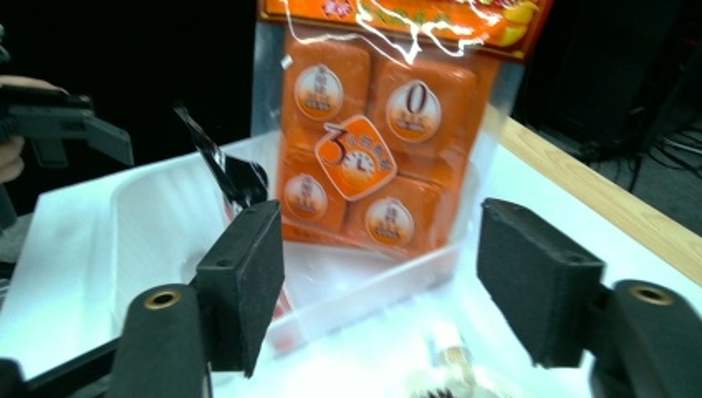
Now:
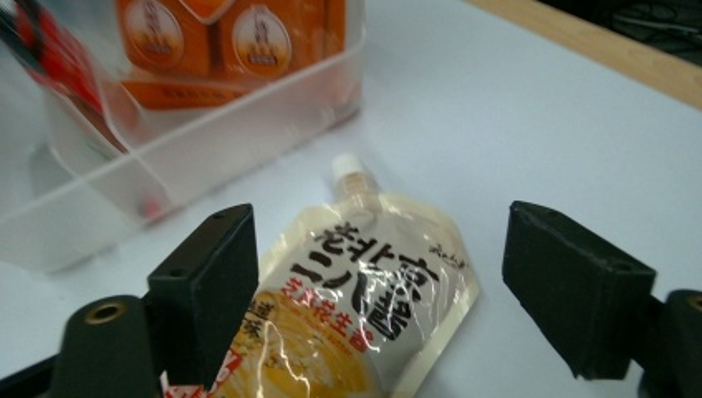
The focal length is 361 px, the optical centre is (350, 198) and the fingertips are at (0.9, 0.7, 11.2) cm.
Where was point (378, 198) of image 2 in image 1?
[472, 370]
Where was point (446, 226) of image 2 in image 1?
out of view
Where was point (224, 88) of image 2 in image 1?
[345, 240]
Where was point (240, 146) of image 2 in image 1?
[362, 302]
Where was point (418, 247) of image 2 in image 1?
out of view
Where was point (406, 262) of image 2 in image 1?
out of view
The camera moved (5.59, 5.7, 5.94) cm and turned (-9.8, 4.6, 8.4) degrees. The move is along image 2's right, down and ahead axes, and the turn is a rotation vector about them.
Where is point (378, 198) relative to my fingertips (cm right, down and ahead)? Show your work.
Match in image 1: (472, 370)
Lens distortion: small
Corrected for the turn = (472, 370) rotated by (9.8, -4.6, -8.4) degrees = (452, 281)
Shift in y = 281 − 198 = 83 px
Pixels from centre = 281 − 198 = 83 px
Depth = (focal length × move down − pixels from centre × move ahead) / shift = (361 × 5.7 − 83 × 5.94) / 83 = (2057.7 − 493.02) / 83 = 1564.68 / 83 = 18.9 cm
Right of the camera = (x − centre x) × depth / focal length = (378 − 350) × 18.9 / 361 = 1.5 cm
Down from the camera = (y − centre y) × depth / focal length = (198 − 198) × 18.9 / 361 = 0.0 cm
Offset = (right, down, depth) − fingertips = (1.5, 0.0, 18.9) − (0.9, 0.7, 11.2) = (0.6, -0.7, 7.7) cm
If I closed now, would that point be between the fingertips? no
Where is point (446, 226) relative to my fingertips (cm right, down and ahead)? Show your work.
Match in image 1: out of view, so can't triangulate
Depth ≈ 17.3 cm
Right of the camera = (x − centre x) × depth / focal length = (446 − 350) × 17.3 / 361 = 4.6 cm
Down from the camera = (y − centre y) × depth / focal length = (226 − 198) × 17.3 / 361 = 1.3 cm
Offset = (right, down, depth) − fingertips = (4.6, 1.3, 17.3) − (0.9, 0.7, 11.2) = (3.7, 0.6, 6.1) cm
If I closed now, would that point be between the fingertips? no
